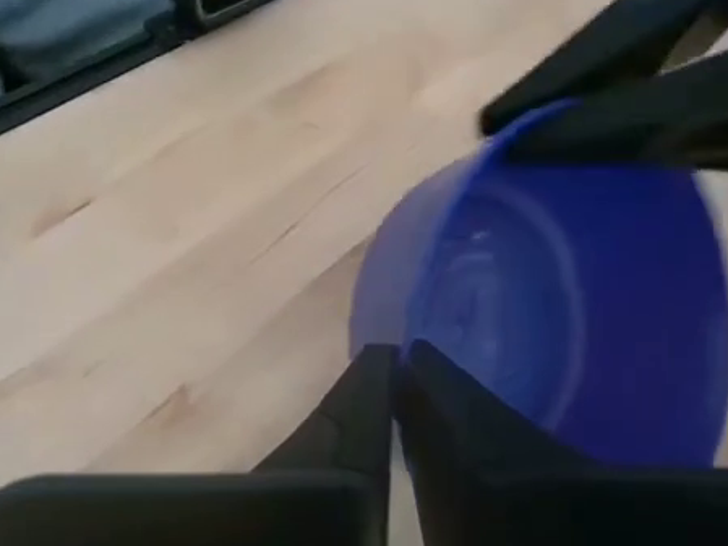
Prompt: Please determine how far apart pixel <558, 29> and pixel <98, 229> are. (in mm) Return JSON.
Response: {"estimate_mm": 300}

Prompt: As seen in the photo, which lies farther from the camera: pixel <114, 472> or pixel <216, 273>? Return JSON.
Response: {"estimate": "pixel <216, 273>"}

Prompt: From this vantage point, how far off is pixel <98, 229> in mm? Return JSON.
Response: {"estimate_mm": 226}

